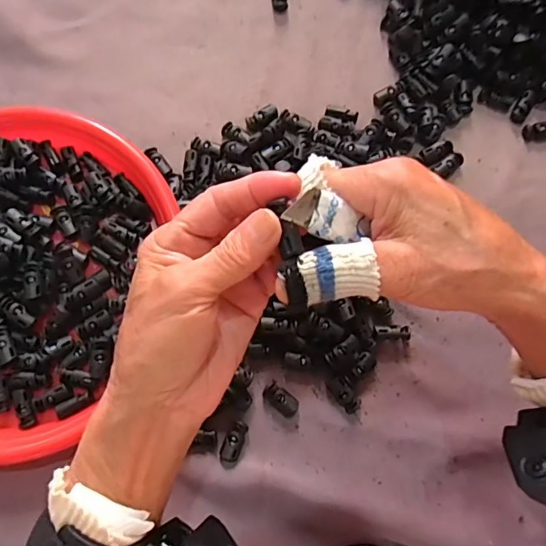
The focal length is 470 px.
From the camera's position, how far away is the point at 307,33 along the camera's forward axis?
1.359 ft

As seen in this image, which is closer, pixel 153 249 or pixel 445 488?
pixel 153 249

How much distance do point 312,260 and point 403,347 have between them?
194 millimetres

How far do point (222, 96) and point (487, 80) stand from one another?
0.736 feet

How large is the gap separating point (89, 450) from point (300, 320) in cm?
17.7

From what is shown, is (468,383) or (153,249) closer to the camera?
(153,249)

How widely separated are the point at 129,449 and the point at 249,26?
1.183 ft

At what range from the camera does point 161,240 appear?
0.730 ft

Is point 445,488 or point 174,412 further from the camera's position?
point 445,488

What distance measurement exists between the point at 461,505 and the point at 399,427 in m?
0.07

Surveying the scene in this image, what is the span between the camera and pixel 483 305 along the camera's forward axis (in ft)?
0.69

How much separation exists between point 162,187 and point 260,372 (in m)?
0.16

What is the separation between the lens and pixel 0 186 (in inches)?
13.78

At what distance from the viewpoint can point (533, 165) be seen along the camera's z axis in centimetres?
40.2

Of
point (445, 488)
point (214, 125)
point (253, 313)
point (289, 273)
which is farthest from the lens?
point (214, 125)

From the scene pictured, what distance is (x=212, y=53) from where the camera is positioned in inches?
16.08

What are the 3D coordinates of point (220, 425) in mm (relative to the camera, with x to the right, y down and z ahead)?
(-39, 112, 351)

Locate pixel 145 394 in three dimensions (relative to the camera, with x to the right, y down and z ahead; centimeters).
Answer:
(-5.7, 5.4, 20.9)

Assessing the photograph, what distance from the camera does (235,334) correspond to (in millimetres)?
242

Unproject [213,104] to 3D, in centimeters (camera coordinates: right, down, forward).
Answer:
(-5.2, -14.5, 40.0)

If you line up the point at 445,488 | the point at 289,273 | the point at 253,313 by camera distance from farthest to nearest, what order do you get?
1. the point at 445,488
2. the point at 253,313
3. the point at 289,273

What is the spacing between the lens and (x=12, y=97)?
0.39 m

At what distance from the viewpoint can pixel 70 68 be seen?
1.305 ft
